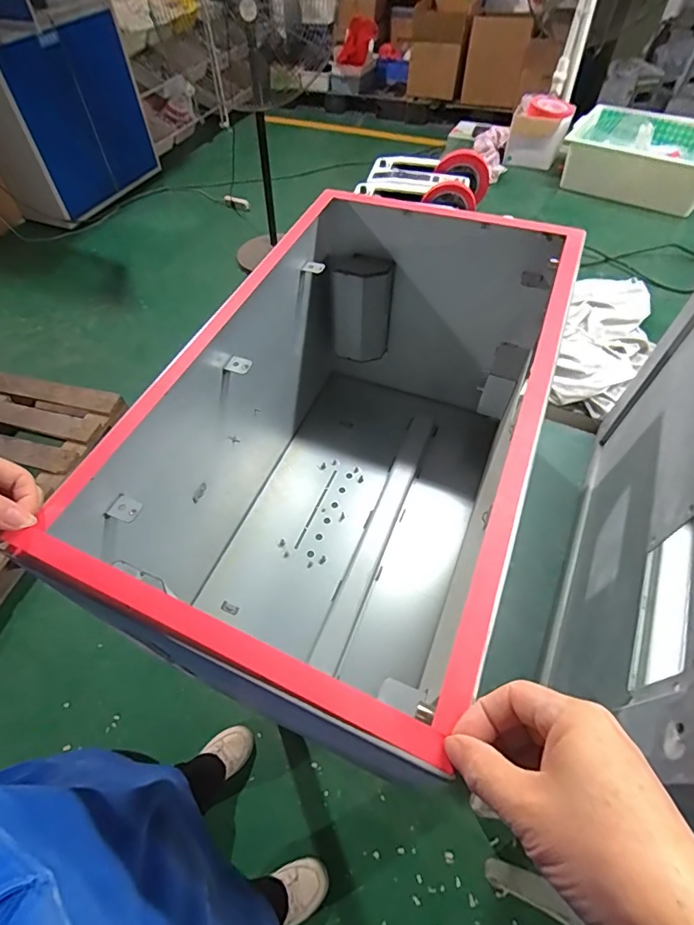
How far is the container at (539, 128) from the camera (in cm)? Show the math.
Opposite edges: (550, 95), (525, 168)
Physical span ≈ 22.0 cm
Apparent span = √((550 − 525)² + (168 − 95)²) = 77 px
Focal length ≈ 460 px
Depth = focal length × physical span / apparent span = 460 × 22.0 / 77 = 131.4 cm
